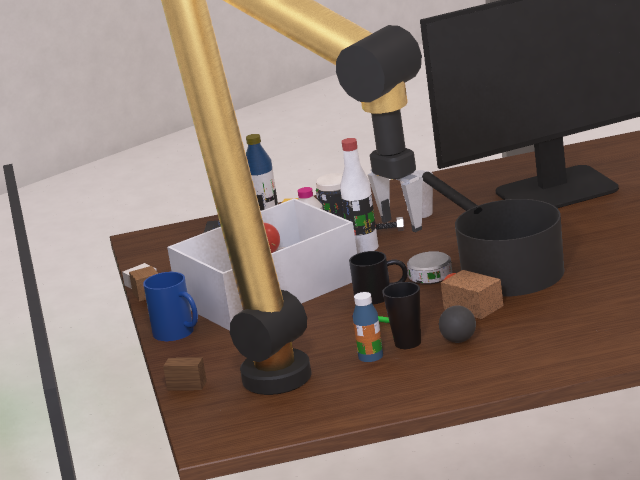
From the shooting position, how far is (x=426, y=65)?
13.674ft

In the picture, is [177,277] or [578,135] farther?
[578,135]

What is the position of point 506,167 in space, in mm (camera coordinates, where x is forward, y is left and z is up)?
(4532, -401, 156)

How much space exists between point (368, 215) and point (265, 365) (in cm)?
59.3

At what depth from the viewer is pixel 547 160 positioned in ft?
14.250

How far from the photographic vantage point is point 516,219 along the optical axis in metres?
4.069

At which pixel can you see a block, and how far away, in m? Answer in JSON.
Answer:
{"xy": [185, 373], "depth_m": 3.730}

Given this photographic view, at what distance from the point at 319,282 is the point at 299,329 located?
1.154 feet

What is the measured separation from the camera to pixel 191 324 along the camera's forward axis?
3926 millimetres

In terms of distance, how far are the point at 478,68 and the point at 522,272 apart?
0.508 m

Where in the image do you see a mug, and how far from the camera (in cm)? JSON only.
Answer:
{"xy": [170, 306], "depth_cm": 391.8}

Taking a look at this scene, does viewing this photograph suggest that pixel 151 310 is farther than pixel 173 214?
No

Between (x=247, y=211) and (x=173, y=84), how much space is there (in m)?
4.137

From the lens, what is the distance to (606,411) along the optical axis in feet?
17.457

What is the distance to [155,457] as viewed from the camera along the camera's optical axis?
17.775 ft

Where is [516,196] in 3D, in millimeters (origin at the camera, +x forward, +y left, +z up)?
(4346, -406, 90)

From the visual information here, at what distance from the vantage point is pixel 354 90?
3.292m

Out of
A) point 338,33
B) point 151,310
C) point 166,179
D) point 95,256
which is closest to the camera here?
point 338,33

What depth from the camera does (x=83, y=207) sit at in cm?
714.7
